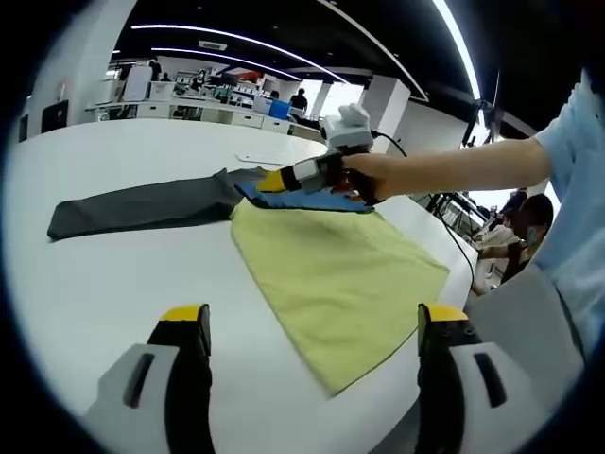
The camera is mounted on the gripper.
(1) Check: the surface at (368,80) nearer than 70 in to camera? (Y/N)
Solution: N
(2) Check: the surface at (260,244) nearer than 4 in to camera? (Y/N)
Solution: N
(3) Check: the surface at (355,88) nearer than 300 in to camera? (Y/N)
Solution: Y
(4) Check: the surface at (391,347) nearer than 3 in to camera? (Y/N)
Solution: N
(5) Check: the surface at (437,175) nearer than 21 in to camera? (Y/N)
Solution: Y
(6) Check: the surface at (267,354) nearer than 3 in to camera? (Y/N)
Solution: N
